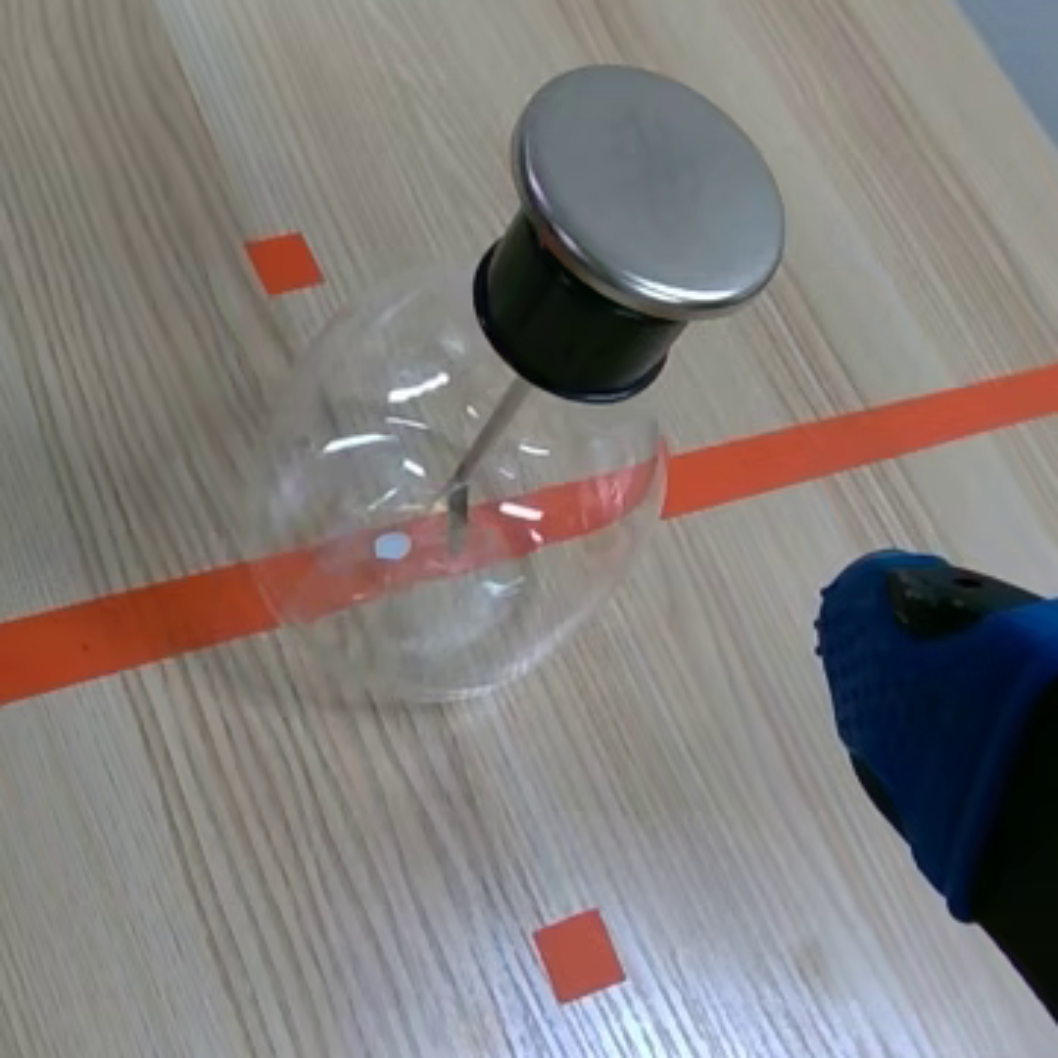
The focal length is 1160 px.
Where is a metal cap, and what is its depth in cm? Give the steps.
Pixel: (645, 192)
Edge pixels: (543, 88), (751, 295)
Apparent size = √((751 - 543)² + (295 - 88)²) = 293 px
True size ≈ 5.1 cm
Depth = focal length · true size / apparent size = 1160 · 5.1 / 293 = 20.2 cm
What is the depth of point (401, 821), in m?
0.29
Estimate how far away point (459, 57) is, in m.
0.42
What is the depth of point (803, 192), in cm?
44.2
